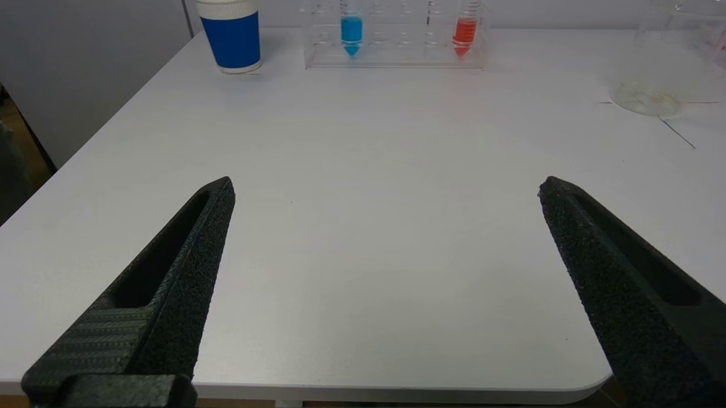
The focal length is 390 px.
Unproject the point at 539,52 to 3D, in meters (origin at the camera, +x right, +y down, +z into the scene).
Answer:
(0.262, -0.226, 0.575)

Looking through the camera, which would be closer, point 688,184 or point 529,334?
point 529,334

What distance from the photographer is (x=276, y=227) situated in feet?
0.978

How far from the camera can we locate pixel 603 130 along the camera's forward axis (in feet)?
1.337

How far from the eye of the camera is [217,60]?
19.89 inches

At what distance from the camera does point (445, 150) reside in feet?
1.236

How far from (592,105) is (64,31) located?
87.8 centimetres

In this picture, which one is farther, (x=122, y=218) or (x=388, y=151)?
(x=388, y=151)

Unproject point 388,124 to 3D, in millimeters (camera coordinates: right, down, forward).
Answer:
(27, -85, 414)

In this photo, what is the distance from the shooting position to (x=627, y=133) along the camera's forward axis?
40.2 centimetres

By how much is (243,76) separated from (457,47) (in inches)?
11.52

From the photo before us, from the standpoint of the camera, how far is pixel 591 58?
555 mm

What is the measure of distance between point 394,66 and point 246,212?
32.6 centimetres

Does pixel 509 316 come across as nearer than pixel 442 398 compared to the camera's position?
No

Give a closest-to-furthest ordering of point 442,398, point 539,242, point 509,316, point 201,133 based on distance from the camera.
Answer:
point 442,398
point 509,316
point 539,242
point 201,133

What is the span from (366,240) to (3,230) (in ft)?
0.922

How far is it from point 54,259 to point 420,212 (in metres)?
0.272

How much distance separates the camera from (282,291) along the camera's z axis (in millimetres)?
255

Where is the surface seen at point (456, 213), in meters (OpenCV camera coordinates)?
(0.074, 0.007, 0.311)

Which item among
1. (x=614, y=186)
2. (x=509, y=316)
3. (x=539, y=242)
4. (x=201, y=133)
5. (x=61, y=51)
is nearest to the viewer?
(x=509, y=316)

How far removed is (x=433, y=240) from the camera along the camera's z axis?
11.38 inches

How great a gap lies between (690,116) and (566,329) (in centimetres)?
35.6

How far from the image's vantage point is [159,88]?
481 millimetres
